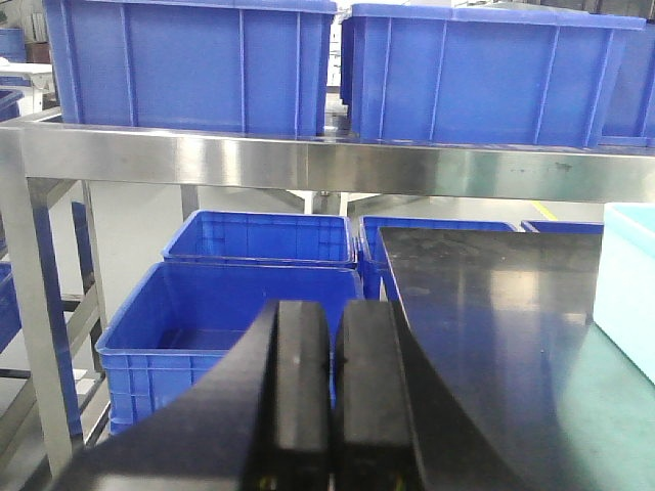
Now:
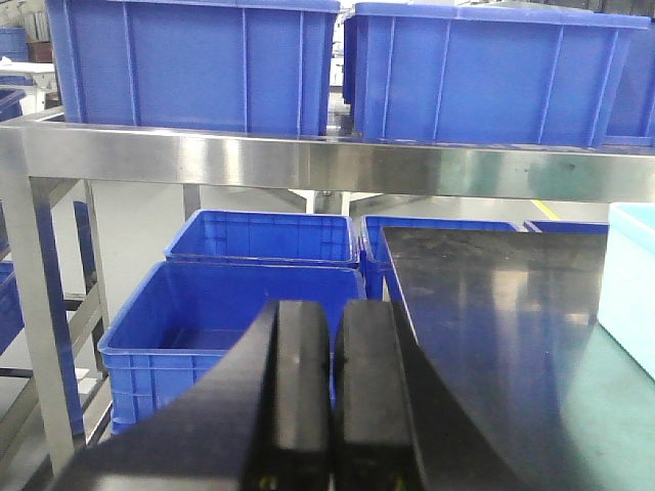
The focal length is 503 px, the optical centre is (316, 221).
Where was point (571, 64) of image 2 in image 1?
[567, 65]
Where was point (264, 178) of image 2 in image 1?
[262, 179]
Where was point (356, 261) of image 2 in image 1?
[354, 261]
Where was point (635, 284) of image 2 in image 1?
[629, 284]
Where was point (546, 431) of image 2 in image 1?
[541, 429]
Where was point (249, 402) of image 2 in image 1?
on the gripper
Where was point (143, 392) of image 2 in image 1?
[141, 392]
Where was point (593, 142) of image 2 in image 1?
[588, 143]
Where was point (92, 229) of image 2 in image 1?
[90, 230]
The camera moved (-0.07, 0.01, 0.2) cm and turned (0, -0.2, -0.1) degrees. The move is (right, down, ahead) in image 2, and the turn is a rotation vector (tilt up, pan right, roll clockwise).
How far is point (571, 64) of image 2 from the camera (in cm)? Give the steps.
Match in image 1: (567, 65)
Lens distortion: small
Corrected for the turn = (567, 65) rotated by (0, 0.2, 0.1) degrees = (569, 65)
Disparity in x = 569 − 571 = -2 px, too small to triangulate
Depth ≈ 61.8 cm
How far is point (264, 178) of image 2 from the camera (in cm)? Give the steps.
Match in image 1: (262, 179)
Lens distortion: small
Corrected for the turn = (262, 179) rotated by (0, 0.2, 0.1) degrees = (264, 179)
Disparity in y = 179 − 178 = 1 px, too small to triangulate
Depth ≈ 59.9 cm
